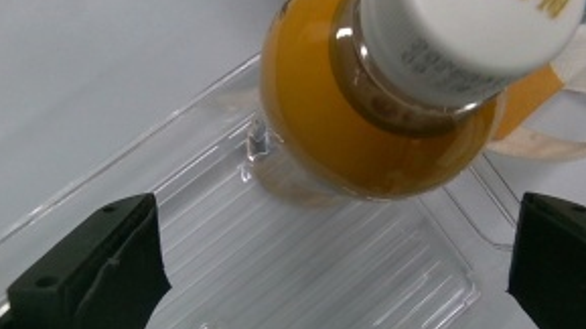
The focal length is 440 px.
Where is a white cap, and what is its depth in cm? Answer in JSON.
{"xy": [473, 9], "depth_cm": 6.0}
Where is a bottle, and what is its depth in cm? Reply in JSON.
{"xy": [412, 25], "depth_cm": 6.1}
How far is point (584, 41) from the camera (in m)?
0.162
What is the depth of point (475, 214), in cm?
24.1
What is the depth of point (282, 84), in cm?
9.6
